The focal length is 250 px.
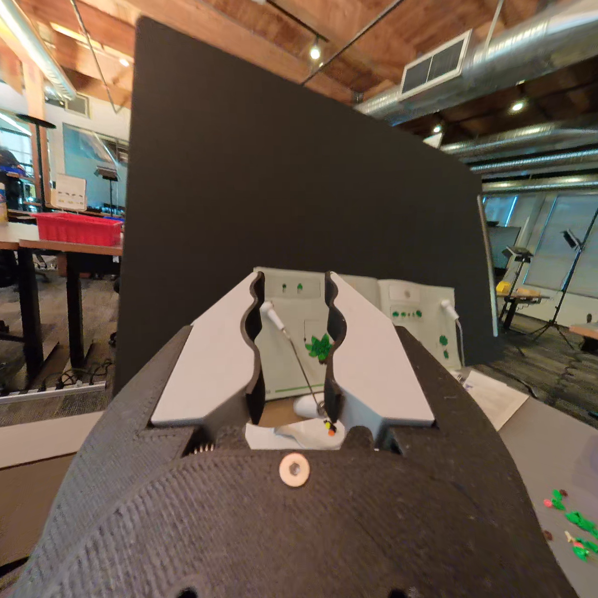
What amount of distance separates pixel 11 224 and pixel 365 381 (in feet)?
7.212

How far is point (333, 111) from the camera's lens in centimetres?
25.4

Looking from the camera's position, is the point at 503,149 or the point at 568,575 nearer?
the point at 568,575

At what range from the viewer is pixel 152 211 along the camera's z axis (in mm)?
171

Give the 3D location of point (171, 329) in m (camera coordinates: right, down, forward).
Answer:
(-0.085, 0.020, 0.167)

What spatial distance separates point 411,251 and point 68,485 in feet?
1.036

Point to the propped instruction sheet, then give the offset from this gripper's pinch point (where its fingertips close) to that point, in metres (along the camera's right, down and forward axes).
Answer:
(292, 336), offset (-0.005, 0.046, 0.056)

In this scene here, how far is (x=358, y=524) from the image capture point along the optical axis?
0.142 feet

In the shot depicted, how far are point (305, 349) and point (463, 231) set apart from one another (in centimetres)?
29.8

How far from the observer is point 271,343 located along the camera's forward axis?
199 millimetres

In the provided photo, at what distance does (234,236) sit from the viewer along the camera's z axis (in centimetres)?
19.6

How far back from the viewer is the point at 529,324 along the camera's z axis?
4.910 m

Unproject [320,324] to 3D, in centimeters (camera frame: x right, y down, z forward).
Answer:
(1.9, 2.3, 22.3)

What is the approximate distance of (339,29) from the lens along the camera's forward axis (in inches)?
105.52

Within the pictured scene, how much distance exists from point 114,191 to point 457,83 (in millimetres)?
5141

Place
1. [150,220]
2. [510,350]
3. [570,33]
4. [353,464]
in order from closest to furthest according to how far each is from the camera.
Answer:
[353,464] → [150,220] → [570,33] → [510,350]

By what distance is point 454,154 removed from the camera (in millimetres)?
4415

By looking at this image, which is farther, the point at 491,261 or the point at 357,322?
the point at 491,261
